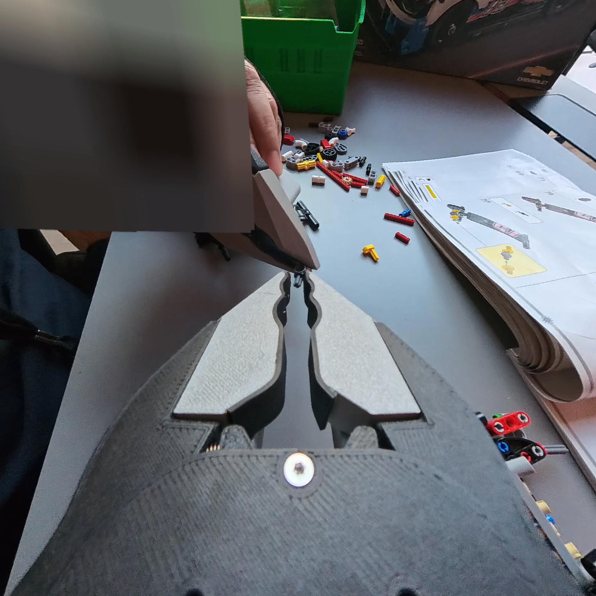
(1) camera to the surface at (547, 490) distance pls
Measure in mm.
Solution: Approx. 147 mm
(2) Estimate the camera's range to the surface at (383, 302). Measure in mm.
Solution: Approx. 215 mm
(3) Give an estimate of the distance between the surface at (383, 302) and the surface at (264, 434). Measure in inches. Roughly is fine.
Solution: Approx. 5 in
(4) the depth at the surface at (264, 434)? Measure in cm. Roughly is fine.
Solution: Approx. 16 cm
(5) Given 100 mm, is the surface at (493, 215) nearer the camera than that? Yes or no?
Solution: No
